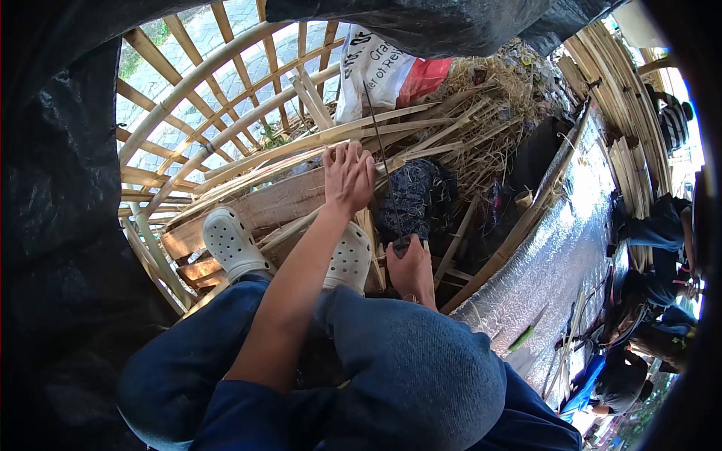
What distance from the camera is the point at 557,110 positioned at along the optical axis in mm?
1114

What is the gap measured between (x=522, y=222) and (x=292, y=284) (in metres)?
0.568

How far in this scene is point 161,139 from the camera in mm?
1423

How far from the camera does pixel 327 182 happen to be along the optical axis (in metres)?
0.411

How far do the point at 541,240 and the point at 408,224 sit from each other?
1.254 ft

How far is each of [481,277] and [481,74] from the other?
1010 mm

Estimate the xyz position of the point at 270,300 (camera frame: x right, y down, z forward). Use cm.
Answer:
(-10.1, 9.1, 24.3)

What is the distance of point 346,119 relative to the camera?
67.2 centimetres

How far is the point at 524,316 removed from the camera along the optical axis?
1.516 feet

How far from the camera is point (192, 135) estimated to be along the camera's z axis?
20.07 inches

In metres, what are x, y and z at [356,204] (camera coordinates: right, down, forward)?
(-0.003, -0.030, 0.403)

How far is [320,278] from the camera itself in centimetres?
30.4

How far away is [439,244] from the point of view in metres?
0.743

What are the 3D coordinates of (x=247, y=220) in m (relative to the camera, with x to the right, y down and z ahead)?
(-0.245, -0.004, 0.475)

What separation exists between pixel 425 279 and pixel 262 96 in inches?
72.48

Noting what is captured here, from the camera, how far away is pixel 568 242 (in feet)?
1.585

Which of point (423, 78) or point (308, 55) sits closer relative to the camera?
point (308, 55)

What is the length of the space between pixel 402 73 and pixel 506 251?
55.3cm

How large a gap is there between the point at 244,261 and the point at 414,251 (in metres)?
0.329
